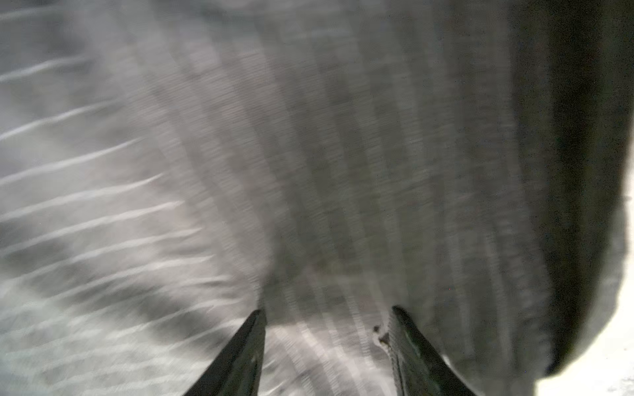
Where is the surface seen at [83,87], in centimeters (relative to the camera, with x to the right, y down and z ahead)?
(-7.6, -3.2, 7.0)

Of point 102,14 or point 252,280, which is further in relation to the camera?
point 252,280

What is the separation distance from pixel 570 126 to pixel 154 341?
6.88 inches

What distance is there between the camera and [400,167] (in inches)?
3.16

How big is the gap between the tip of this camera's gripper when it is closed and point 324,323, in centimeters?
0.7

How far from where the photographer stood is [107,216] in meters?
0.081

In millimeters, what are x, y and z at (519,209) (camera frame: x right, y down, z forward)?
(71, 5, 81)

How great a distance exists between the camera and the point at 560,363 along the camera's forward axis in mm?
95

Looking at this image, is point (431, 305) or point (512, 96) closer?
point (512, 96)

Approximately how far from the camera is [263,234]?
3.60 inches

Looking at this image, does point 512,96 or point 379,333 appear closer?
point 512,96

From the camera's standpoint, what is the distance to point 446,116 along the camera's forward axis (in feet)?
0.246

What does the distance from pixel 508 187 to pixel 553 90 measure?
0.030 m

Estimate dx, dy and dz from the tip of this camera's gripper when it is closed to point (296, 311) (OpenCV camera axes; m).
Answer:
(-0.011, -0.001, 0.006)

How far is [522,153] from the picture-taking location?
0.248 ft

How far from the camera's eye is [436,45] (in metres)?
0.069

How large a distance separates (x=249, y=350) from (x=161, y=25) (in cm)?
10.2

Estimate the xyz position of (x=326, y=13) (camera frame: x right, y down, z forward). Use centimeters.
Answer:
(0.1, -5.2, 6.9)

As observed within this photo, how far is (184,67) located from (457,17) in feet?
0.283

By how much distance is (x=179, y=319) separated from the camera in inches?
3.81

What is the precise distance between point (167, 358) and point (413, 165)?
129mm

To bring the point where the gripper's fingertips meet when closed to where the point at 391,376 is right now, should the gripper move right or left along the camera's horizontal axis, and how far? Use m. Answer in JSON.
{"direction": "right", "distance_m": 0.033}

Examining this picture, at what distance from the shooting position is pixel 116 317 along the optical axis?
93 mm

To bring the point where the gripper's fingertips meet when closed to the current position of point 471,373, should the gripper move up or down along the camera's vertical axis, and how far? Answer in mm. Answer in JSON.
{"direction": "down", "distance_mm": 25}
